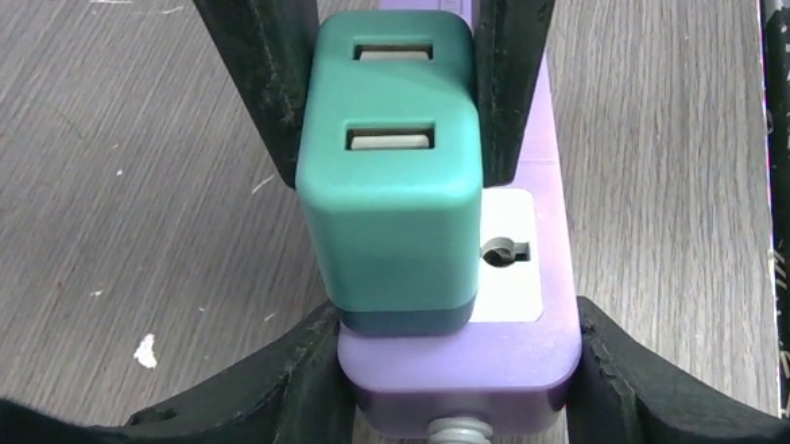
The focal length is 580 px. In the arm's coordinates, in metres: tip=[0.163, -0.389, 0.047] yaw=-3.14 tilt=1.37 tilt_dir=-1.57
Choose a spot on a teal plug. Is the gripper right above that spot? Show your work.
Teal plug: pixel (387, 181)
Going straight down, the gripper lands at: (459, 309)
Gap right in the picture ≈ -0.009 m
Gap up in the picture ≈ -0.012 m (measured parallel to the ground, though from here the point appears above the landing spot)
Picture right, in the arm's axes = (cos(yaw), sin(yaw)) = (cos(-3.14), sin(-3.14)) = (-1.000, -0.002)
Picture up, in the arm's axes = (-sin(yaw), cos(yaw)) = (0.002, -1.000)
Move = gap right * picture right + gap up * picture up = -0.009 * (-1.000, -0.002) + (-0.012) * (0.002, -1.000) = (0.009, 0.012) m
Target = tip + move = (0.163, -0.389) + (0.009, 0.012) = (0.172, -0.377) m
Distance to move = sqrt(0.009^2 + 0.012^2) = 0.015 m
Lined up (within 0.02 m)? 0.015 < 0.02, so yes
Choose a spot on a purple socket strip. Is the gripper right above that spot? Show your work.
Purple socket strip: pixel (491, 371)
Going straight down, the gripper lands at: (459, 309)
Gap right in the picture ≈ 0.006 m
Gap up in the picture ≈ -0.025 m
Picture right, in the arm's axes = (cos(yaw), sin(yaw)) = (cos(-3.14), sin(-3.14)) = (-1.000, -0.002)
Picture up, in the arm's axes = (-sin(yaw), cos(yaw)) = (0.002, -1.000)
Move = gap right * picture right + gap up * picture up = 0.006 * (-1.000, -0.002) + (-0.025) * (0.002, -1.000) = (-0.006, 0.025) m
Target = tip + move = (0.163, -0.389) + (-0.006, 0.025) = (0.157, -0.364) m
Distance to move = sqrt((-0.006)^2 + 0.025^2) = 0.026 m
Lined up (within 0.02 m)? 0.026 >= 0.02, so no
